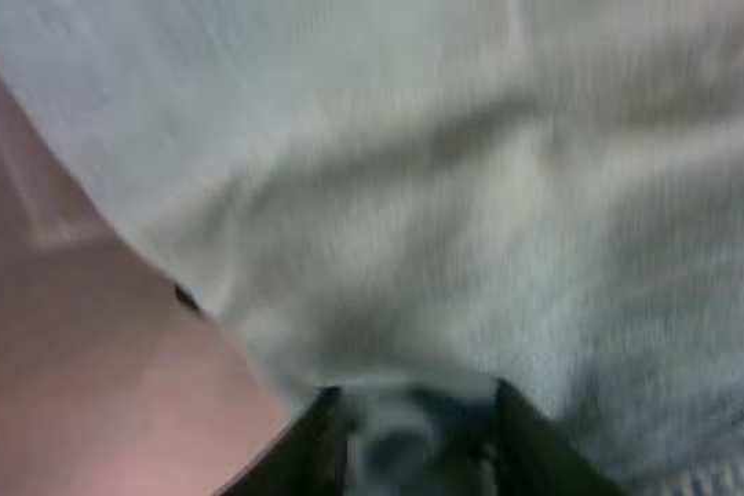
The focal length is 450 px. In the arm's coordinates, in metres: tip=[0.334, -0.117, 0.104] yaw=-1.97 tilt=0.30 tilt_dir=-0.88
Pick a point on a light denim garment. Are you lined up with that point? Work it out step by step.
Light denim garment: pixel (525, 192)
Going straight down, the gripper lands at: (391, 288)
Offset right in the image: about 0.057 m
Offset up in the image: about 0.040 m
Image right, in the arm's axes = (cos(yaw), sin(yaw)) = (cos(-1.97), sin(-1.97)) = (-0.389, -0.921)
Image up, in the arm's axes = (-sin(yaw), cos(yaw)) = (0.921, -0.389)
Move = offset right * image right + offset up * image up = 0.057 * (-0.389, -0.921) + 0.040 * (0.921, -0.389) = (0.015, -0.068) m
Target = tip + move = (0.334, -0.117) + (0.015, -0.068) = (0.349, -0.185) m
Distance to move = sqrt(0.015^2 + (-0.068)^2) = 0.070 m
Lined up (within 0.02 m)? 0.070 >= 0.02, so no
